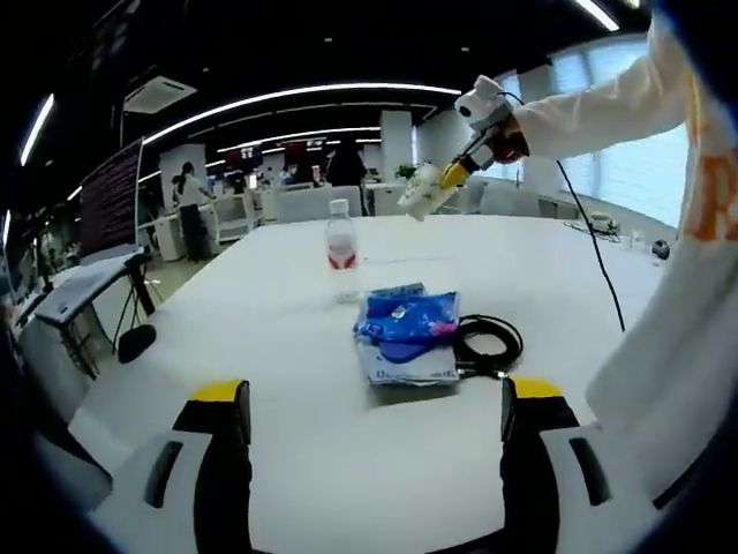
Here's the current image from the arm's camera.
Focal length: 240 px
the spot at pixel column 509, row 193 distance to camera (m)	1.49
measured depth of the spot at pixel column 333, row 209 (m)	0.38
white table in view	true
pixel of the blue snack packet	column 407, row 330
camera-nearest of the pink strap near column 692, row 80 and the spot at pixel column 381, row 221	not visible
